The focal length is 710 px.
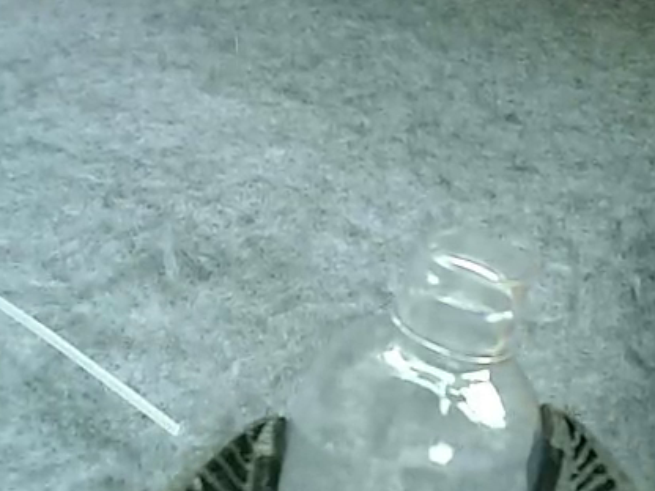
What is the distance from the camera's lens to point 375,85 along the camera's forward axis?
294 mm

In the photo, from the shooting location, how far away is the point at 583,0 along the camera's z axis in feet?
1.109

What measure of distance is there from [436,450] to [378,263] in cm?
11.7

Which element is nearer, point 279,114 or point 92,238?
point 92,238

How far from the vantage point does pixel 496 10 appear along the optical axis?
0.330 m

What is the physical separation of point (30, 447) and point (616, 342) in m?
0.174

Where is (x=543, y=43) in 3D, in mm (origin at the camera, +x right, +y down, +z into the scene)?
(96, -90, 317)

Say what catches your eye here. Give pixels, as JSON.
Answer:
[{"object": "clear bottle", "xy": [462, 306]}]

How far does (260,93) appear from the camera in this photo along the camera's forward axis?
28.8 cm

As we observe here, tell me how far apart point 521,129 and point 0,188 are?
19.0 centimetres

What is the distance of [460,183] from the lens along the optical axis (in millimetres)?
261

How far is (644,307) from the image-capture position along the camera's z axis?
227 mm

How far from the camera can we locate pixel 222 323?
220mm

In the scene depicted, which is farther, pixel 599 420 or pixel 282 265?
pixel 282 265

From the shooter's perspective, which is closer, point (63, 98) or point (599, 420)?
point (599, 420)

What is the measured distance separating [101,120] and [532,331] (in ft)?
0.569

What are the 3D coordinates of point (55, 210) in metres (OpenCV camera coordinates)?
(-0.089, -0.011, 0.247)

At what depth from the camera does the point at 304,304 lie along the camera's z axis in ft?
0.739
